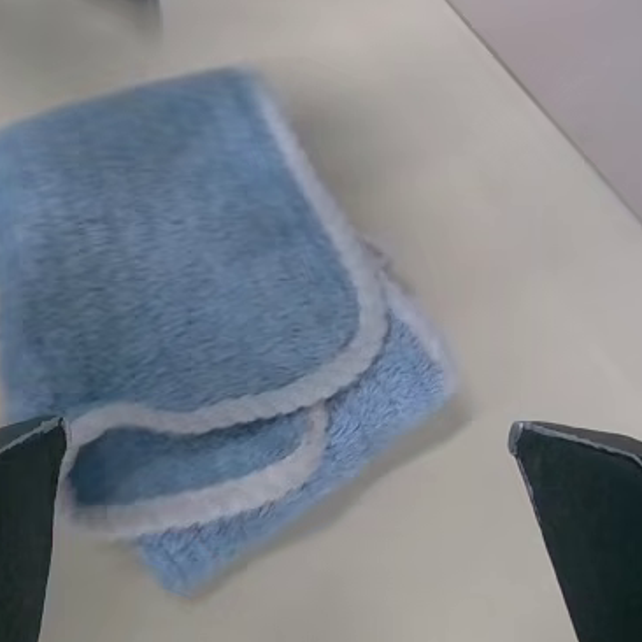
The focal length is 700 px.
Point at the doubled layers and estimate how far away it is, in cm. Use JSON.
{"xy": [211, 320], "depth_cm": 24.1}
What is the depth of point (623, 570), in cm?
7.7
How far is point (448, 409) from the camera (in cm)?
24.1
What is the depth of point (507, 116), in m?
0.305
